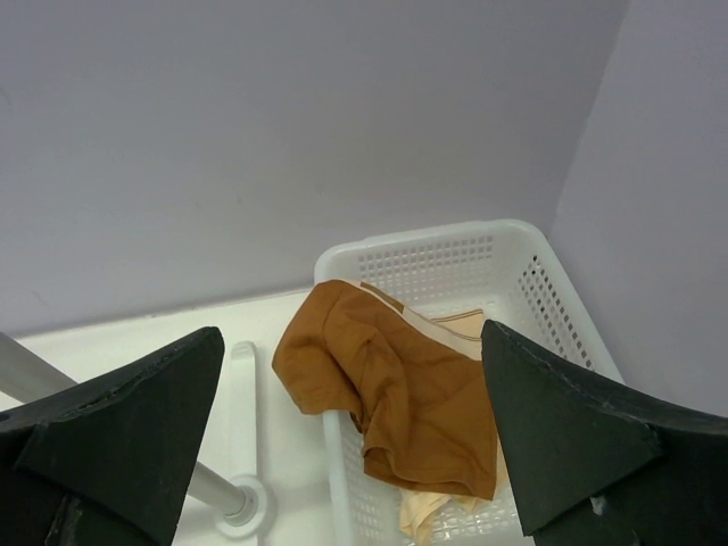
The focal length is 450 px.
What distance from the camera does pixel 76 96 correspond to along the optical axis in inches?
14.70

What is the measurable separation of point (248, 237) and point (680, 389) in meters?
0.468

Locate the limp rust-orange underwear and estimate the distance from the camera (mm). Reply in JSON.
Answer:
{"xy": [398, 387], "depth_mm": 426}

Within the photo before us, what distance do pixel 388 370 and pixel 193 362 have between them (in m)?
0.313

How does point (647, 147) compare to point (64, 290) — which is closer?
point (647, 147)

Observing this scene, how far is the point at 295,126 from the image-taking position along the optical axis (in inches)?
16.89

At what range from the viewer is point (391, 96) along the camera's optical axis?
0.420 meters

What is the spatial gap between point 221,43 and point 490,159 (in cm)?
29.6

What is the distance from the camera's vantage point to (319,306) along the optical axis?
1.490ft

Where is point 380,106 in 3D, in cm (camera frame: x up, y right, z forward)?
(16.2, 1.4, 42.6)

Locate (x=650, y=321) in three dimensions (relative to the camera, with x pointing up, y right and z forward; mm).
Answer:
(-43, 274, 429)

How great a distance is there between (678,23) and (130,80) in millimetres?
434

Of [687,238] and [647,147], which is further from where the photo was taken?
[647,147]

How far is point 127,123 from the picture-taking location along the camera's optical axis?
40.0cm

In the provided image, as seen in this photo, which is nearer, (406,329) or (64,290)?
(406,329)

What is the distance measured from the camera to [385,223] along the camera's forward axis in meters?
0.551

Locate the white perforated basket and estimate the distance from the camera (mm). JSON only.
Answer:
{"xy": [455, 245], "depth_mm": 536}

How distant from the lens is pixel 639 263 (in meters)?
0.431

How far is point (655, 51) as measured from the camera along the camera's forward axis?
1.185ft
